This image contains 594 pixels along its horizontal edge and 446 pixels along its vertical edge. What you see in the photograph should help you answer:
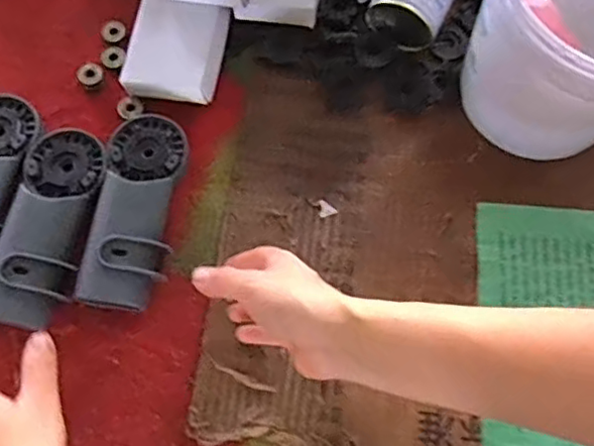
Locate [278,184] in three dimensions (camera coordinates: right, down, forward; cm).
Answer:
(-1.5, -3.5, 54.4)

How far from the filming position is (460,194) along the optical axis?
21.36 inches

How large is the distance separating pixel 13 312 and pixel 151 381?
4.54 inches

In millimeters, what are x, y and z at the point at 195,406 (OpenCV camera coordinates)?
(-76, 137, 487)

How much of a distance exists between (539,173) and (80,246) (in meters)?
0.39

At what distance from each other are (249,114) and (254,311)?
0.747 feet

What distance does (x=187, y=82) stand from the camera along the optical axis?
1.777 feet

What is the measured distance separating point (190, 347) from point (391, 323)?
0.20m

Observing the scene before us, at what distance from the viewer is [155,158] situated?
0.53 metres

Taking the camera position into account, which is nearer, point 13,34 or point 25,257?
point 25,257

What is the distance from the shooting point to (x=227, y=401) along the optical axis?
492 mm

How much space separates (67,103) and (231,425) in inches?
12.25

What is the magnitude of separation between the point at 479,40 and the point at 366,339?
0.26 metres

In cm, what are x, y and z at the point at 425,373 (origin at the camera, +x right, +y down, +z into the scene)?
(7.2, 8.4, 35.6)

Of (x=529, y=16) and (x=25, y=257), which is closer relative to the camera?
(x=529, y=16)

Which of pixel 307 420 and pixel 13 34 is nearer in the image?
pixel 307 420

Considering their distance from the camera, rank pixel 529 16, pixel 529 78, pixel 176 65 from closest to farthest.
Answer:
1. pixel 529 16
2. pixel 529 78
3. pixel 176 65

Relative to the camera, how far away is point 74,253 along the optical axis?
494 millimetres

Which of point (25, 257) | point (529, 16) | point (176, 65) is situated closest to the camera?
point (529, 16)

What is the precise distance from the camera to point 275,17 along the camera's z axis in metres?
0.56

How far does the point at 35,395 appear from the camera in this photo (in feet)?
1.33

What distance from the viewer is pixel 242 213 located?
21.04 inches

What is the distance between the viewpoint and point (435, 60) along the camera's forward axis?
57.2 centimetres
